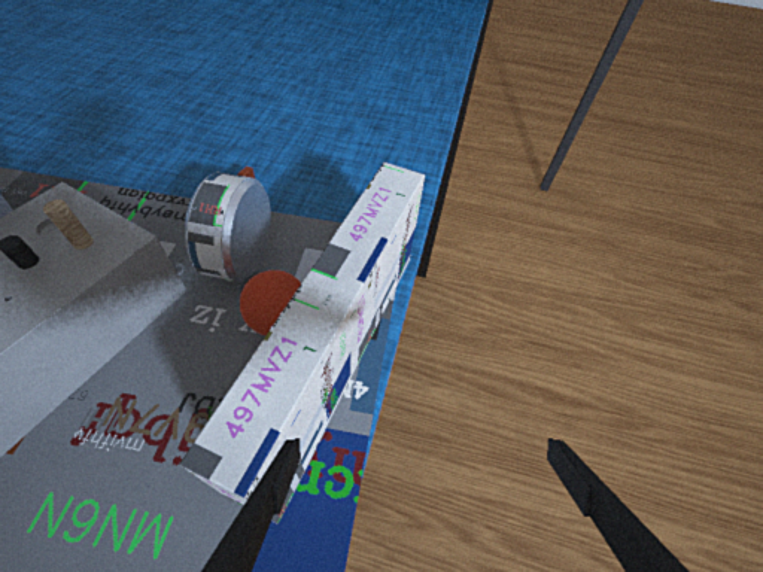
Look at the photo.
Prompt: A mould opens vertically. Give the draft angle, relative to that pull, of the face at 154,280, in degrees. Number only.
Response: 0

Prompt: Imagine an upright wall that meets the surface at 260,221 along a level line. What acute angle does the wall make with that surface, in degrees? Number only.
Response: 0

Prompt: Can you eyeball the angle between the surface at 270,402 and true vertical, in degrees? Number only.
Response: 90

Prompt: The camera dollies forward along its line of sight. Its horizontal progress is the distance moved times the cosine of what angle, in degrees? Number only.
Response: 54

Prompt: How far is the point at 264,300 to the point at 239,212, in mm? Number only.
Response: 70

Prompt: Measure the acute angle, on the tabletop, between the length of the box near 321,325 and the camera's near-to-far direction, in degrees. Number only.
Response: 18

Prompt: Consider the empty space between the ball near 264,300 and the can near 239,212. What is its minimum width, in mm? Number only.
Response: 13

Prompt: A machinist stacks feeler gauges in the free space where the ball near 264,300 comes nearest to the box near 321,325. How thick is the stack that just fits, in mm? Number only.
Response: 16

